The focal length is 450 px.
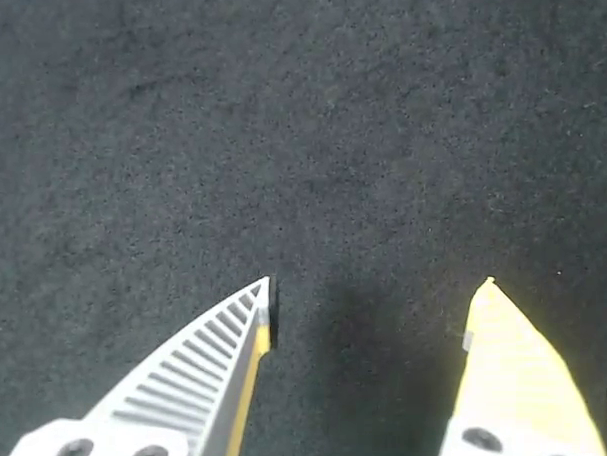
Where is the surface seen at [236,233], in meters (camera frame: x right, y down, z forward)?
(-0.024, 0.002, 0.160)

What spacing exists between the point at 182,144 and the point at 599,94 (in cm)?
14.8

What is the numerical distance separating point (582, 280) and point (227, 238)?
123 mm

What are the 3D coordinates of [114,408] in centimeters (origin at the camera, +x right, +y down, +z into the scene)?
(-3.3, 3.2, 8.1)

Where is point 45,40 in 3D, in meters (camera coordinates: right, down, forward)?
(-0.094, -0.068, 0.164)

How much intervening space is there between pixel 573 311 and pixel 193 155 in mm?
142

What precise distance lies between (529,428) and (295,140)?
0.381 feet

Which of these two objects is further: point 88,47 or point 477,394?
point 88,47

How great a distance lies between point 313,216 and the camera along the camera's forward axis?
16.0cm

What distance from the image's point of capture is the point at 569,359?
156mm

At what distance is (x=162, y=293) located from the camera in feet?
0.523

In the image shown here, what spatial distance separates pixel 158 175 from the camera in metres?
0.162

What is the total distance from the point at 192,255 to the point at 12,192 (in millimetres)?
69

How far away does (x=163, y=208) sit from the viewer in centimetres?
16.1

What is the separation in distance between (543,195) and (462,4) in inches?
2.89

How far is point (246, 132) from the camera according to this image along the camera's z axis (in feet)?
0.532

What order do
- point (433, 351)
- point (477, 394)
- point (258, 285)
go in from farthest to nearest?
point (433, 351) → point (258, 285) → point (477, 394)

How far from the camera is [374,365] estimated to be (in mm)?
157

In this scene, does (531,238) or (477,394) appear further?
(531,238)

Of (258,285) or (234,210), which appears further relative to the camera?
(234,210)

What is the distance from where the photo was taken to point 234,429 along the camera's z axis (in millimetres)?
91

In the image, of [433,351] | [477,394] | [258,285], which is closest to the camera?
[477,394]

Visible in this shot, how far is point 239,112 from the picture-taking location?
163 mm
